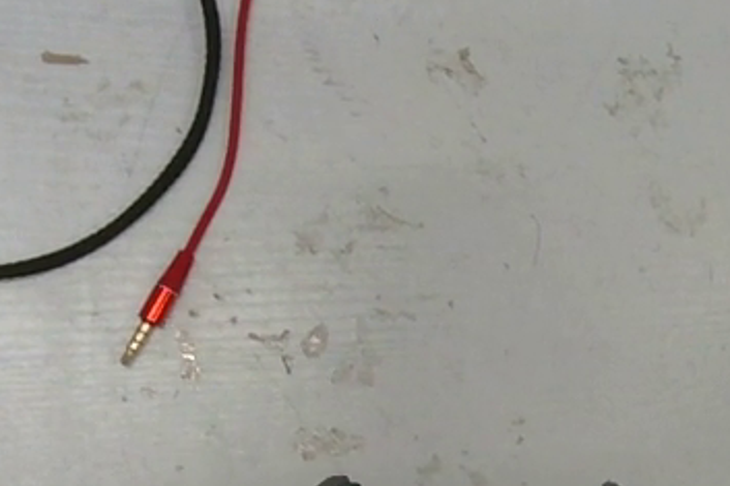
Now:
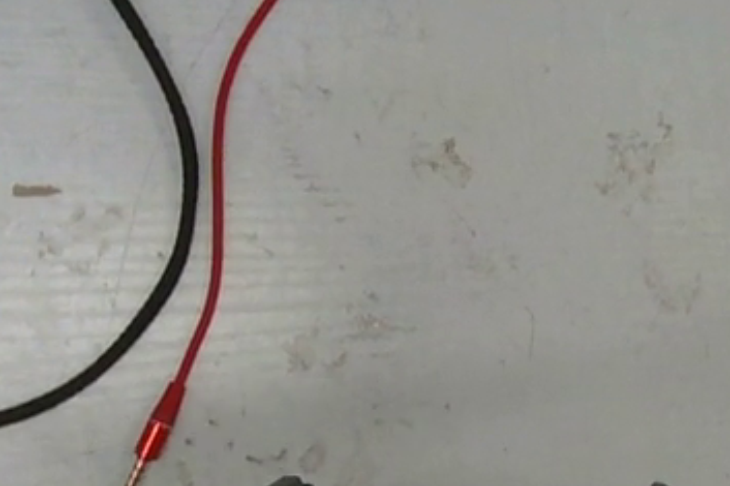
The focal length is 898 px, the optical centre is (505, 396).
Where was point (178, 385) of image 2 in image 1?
[187, 256]
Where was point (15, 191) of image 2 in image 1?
[44, 57]
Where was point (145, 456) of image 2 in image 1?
[150, 322]
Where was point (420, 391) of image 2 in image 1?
[425, 287]
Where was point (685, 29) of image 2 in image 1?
out of view
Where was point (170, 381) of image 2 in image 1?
[179, 251]
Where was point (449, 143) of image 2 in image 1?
[464, 53]
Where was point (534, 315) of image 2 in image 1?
[540, 224]
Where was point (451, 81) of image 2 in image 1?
out of view
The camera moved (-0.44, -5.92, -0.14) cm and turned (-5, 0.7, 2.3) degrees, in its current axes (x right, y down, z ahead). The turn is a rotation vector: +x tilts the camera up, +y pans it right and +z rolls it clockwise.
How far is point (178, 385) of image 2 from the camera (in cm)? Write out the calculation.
Same point in image 1: (187, 256)
Lens distortion: small
Corrected for the turn = (187, 256) rotated by (5, -0.7, -2.3) degrees = (162, 187)
Disparity in y = 187 - 385 = -198 px
Pixels from centre = 187 - 396 = -209 px
Depth = (focal length * move down - pixels from centre * move ahead) / disparity = (898 * (-5.92) - (-209) * (-0.14)) / (-198) = (-5316.16 - 29.26) / (-198) = -5345.42 / (-198) = 27.0 cm
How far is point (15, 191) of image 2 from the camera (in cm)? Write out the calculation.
Same point in image 1: (44, 57)
Lens distortion: small
Corrected for the turn = (44, 57) rotated by (5, -0.7, -2.3) degrees = (-3, -18)
Disparity in y = -18 - 191 = -209 px
Pixels from centre = -18 - 396 = -414 px
Depth = (focal length * move down - pixels from centre * move ahead) / disparity = (898 * (-5.92) - (-414) * (-0.14)) / (-209) = (-5316.16 - 57.96) / (-209) = -5374.12 / (-209) = 25.7 cm
